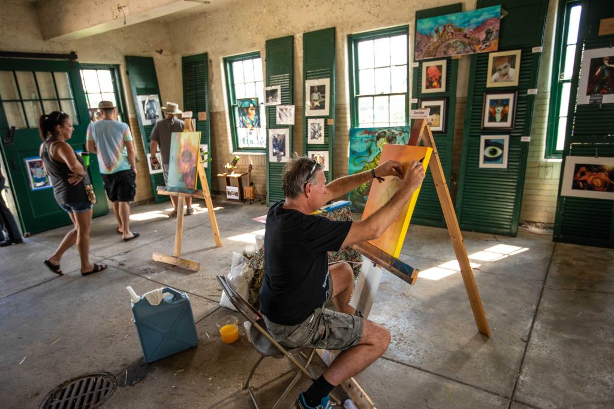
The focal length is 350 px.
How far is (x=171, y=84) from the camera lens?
764 cm

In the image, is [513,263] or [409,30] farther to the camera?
[409,30]

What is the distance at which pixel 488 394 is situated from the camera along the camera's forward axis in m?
2.23

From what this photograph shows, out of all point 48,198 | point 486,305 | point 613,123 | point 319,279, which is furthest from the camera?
point 48,198

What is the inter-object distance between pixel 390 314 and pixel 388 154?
5.03ft

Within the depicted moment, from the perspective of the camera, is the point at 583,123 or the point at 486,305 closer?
the point at 486,305

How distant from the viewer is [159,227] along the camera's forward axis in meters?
5.84

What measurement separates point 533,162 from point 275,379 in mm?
4406

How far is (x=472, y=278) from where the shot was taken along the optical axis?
2.60 m

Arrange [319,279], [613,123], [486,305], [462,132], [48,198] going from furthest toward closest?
1. [48,198]
2. [462,132]
3. [613,123]
4. [486,305]
5. [319,279]

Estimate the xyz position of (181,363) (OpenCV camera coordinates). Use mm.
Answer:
(-972, 1234, 2670)

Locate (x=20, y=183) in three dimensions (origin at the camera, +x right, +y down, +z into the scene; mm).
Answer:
(-4644, -340, 5598)

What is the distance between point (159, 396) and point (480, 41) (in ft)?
17.1

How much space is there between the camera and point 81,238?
4.04m

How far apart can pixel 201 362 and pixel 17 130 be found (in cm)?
530

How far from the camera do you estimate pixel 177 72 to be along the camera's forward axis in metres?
7.68

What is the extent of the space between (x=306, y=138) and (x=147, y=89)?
12.1 ft

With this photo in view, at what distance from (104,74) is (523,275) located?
7719 millimetres

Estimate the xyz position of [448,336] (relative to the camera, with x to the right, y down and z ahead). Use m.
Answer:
(1.15, 1.08, 2.81)

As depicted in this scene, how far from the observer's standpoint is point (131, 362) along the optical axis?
8.85 feet

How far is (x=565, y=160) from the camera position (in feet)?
14.0

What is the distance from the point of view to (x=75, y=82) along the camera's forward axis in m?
6.14

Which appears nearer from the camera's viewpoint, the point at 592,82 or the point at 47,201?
the point at 592,82
